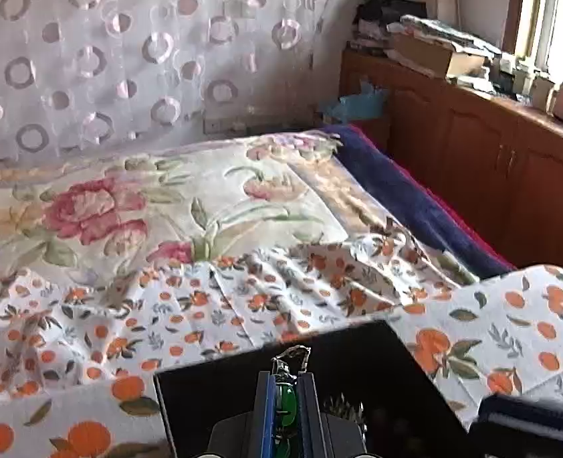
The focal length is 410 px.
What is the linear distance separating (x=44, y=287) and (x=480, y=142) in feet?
4.849

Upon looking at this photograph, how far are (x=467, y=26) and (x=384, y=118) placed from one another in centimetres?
70.5

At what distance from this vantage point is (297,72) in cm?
201.4

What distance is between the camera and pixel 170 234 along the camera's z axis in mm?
864

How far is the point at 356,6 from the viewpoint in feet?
6.432

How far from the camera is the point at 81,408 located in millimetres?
214

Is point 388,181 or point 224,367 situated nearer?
point 224,367

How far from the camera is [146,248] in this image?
0.818 meters

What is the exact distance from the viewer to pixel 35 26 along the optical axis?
55.20 inches

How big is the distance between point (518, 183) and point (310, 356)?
54.56 inches

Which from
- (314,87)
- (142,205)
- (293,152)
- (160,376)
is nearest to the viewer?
(160,376)

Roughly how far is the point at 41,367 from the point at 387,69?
183.9 centimetres

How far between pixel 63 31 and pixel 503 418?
76.73 inches

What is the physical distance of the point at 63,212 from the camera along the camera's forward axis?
92.5cm

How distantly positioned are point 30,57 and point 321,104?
147.1 cm

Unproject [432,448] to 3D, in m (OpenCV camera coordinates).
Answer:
(0.078, 0.109, 0.177)

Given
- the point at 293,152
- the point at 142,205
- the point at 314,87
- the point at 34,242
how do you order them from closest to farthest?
the point at 34,242
the point at 142,205
the point at 293,152
the point at 314,87

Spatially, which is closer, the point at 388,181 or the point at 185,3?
the point at 388,181

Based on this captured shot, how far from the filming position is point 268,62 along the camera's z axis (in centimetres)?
193.8

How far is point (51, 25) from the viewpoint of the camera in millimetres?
1433

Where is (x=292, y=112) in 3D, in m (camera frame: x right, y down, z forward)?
(0.057, -0.617, 2.111)

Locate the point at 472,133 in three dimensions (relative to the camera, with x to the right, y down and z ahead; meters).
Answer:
(0.734, -0.388, 1.451)

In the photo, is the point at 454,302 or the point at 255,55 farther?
the point at 255,55
